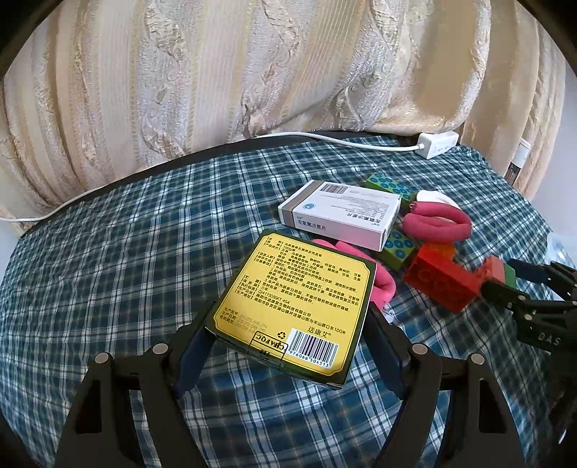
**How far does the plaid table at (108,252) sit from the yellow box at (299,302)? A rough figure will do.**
24 cm

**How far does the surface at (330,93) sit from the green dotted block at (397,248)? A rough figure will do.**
26 cm

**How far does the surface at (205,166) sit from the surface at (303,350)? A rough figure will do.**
30 cm

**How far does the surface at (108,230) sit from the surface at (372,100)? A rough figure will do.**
43 cm

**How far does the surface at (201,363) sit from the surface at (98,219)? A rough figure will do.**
30 cm

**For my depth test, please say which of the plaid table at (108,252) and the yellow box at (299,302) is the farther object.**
the plaid table

